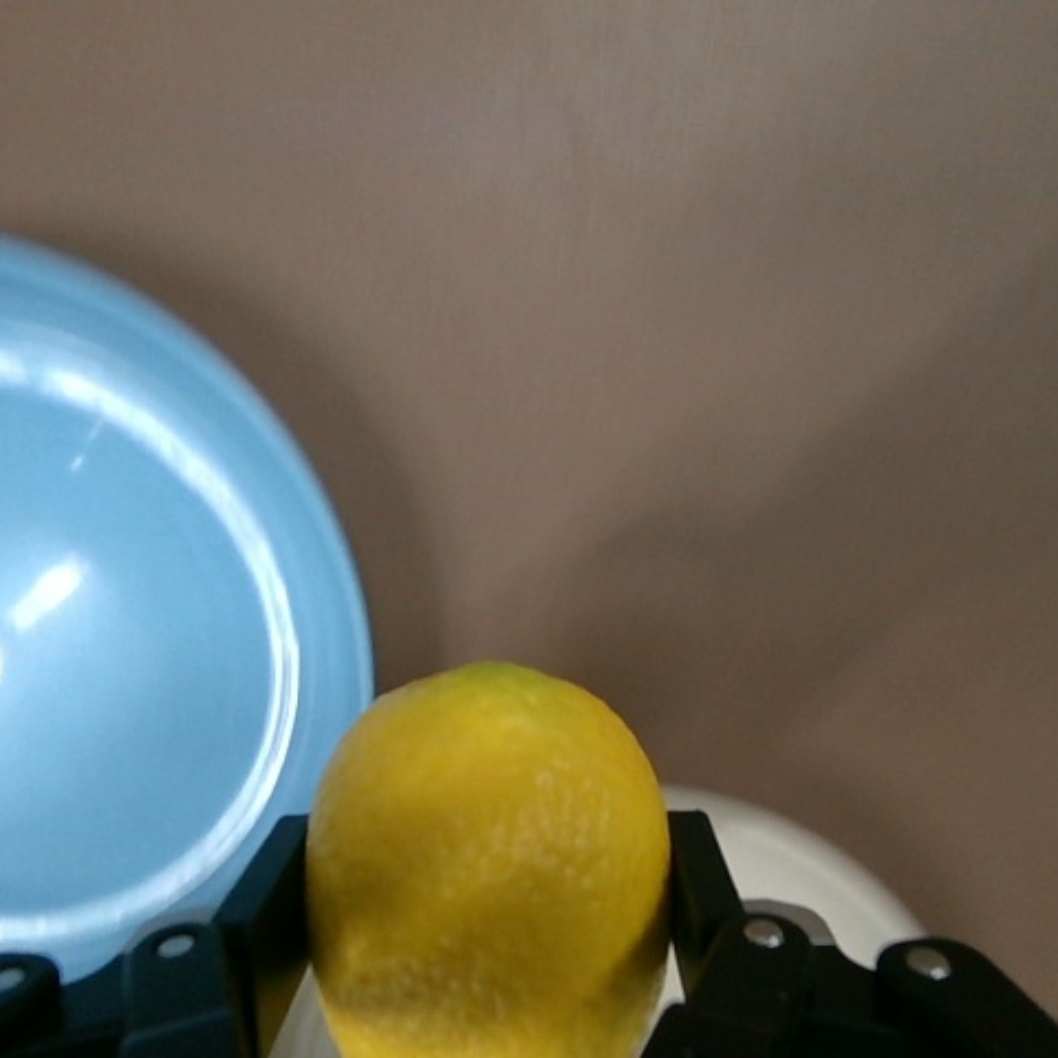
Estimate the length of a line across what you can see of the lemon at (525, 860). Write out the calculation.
Real span ~ 5.6 cm
Opposite edges: (307, 860), (671, 860)
Span in pixels = 671 - 307 = 364 px
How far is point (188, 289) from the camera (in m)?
0.19
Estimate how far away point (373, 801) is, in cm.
12.6
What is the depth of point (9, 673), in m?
0.20
